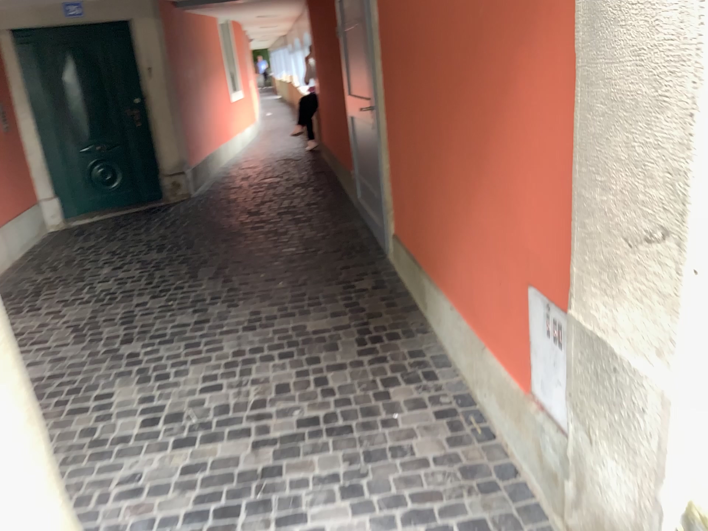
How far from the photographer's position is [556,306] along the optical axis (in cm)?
161

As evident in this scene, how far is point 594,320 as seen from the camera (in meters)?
1.35

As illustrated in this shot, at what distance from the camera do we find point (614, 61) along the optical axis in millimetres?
1137

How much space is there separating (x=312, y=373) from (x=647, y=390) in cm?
184

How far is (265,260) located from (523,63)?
306cm

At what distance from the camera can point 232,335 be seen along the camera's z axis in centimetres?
331

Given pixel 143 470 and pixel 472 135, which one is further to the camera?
pixel 143 470

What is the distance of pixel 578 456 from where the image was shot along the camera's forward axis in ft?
5.02

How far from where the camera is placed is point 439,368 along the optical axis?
276 cm

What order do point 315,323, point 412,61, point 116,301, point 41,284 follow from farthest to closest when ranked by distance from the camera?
point 41,284 > point 116,301 > point 315,323 > point 412,61

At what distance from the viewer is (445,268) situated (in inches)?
104

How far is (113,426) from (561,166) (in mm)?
2138

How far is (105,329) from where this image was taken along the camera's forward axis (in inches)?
140

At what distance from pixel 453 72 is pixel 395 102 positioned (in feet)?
3.13

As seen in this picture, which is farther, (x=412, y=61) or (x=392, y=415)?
(x=412, y=61)

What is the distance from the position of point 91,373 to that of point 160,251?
78.5 inches

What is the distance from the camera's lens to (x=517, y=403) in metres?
1.99

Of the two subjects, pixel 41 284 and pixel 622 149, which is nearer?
pixel 622 149

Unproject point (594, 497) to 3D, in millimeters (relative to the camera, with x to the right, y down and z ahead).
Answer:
(619, 582, 1479)

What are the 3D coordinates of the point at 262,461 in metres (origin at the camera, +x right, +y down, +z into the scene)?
(-0.33, 0.75, 2.27)

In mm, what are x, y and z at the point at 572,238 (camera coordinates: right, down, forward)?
(542, -67, 1422)

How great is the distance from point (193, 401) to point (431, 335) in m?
1.21

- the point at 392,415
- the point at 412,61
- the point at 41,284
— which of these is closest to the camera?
the point at 392,415
